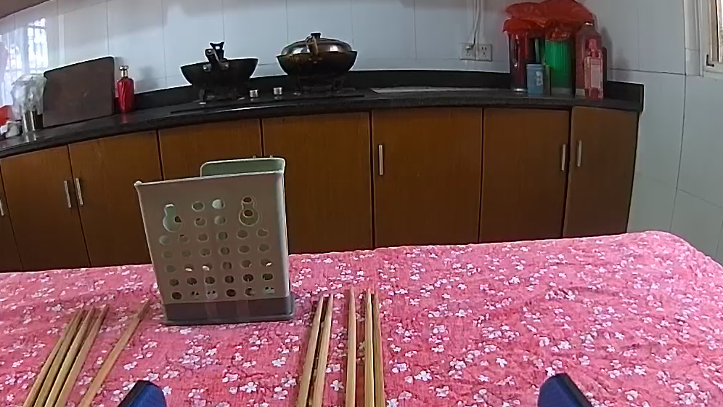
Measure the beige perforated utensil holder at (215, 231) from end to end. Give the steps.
True span ≈ 15.8 cm
Opposite edges: (209, 162), (220, 322)
Span in the image = sqrt((220 - 209)^2 + (322 - 162)^2) = 160 px
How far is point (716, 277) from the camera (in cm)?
46.4
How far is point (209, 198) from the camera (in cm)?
37.2
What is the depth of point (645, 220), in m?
1.659
